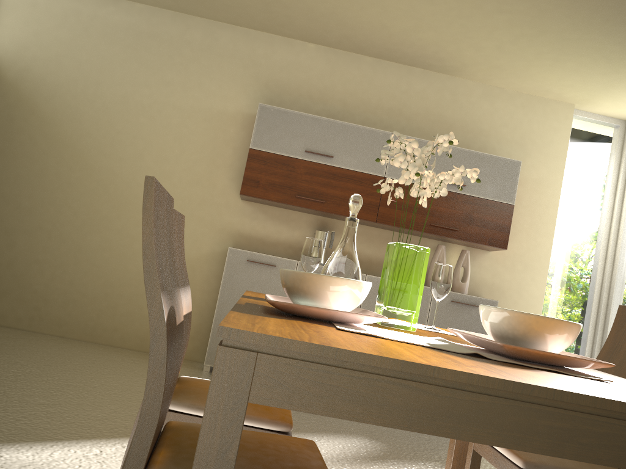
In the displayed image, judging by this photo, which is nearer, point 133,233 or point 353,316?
point 353,316

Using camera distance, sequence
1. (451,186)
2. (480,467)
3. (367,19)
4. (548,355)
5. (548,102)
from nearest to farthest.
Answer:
(548,355), (480,467), (367,19), (451,186), (548,102)

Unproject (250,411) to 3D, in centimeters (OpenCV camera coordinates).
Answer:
(-18, 51, 156)

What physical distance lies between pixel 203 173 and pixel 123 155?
2.33 ft

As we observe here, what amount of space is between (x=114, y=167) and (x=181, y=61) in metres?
1.11

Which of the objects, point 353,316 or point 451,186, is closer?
point 353,316

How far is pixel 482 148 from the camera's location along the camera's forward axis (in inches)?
198

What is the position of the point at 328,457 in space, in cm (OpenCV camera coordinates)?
(8, 115, 280)

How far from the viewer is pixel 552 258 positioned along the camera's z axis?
514 cm

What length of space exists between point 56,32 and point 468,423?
16.6ft

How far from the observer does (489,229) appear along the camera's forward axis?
182 inches

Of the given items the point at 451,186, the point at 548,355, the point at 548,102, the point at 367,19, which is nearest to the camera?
the point at 548,355

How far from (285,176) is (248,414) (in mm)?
3119

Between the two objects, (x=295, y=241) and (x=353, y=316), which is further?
(x=295, y=241)

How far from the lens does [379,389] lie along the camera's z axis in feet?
2.66

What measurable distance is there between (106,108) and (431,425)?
461 centimetres

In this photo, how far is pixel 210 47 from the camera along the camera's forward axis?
4.85 m

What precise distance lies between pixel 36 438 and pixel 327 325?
5.79 ft

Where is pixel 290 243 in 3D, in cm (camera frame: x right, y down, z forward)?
(-20, 8, 480)

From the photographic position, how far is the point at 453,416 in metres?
0.82

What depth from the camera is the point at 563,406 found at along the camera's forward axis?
2.75 ft

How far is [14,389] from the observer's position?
9.51ft

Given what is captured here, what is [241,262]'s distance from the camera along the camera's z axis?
441 centimetres
